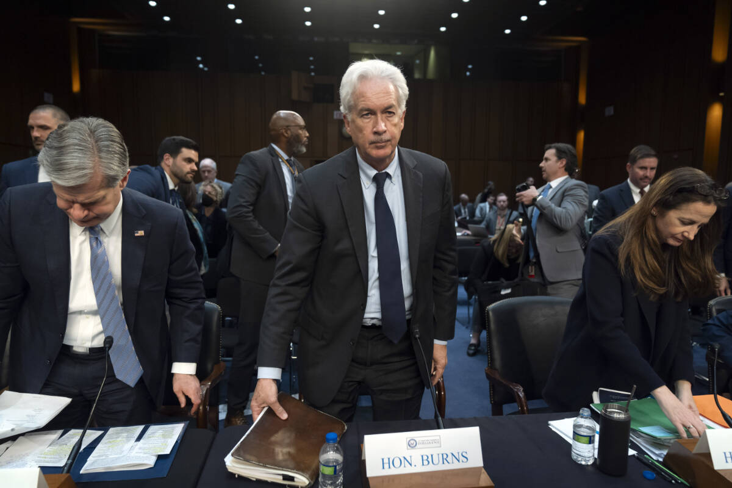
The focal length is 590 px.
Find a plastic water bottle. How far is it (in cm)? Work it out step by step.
Position in the image: (583, 438)
Endpoints: (582, 464), (584, 408)
Size in the image = √((584 - 582)² + (464 - 408)²) = 56 px
Real size ≈ 16.7 cm
Depth = focal length · real size / size in the image = 590 · 16.7 / 56 = 175.9 cm
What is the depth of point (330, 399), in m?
2.116
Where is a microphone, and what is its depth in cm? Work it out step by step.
Position in the image: (88, 421)
Endpoints: (66, 473), (113, 337)
Size in the image = √((113 - 66)² + (473 - 337)²) = 144 px
Real size ≈ 41.0 cm
Depth = focal length · real size / size in the image = 590 · 41.0 / 144 = 168.0 cm
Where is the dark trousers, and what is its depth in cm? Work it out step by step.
Position in the image: (246, 342)
Endpoints: (234, 408), (253, 282)
Size in the image = √((253 - 234)² + (408 - 282)²) = 127 px
Real size ≈ 78.2 cm
Depth = focal length · real size / size in the image = 590 · 78.2 / 127 = 363.3 cm
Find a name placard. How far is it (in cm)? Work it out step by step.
Position in the image: (422, 451)
Endpoints: (366, 455), (479, 446)
Size in the image = √((479 - 366)² + (455 - 446)²) = 113 px
Real size ≈ 30.2 cm
Depth = focal length · real size / size in the image = 590 · 30.2 / 113 = 157.7 cm
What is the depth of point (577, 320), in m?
2.458
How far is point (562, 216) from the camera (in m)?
4.106
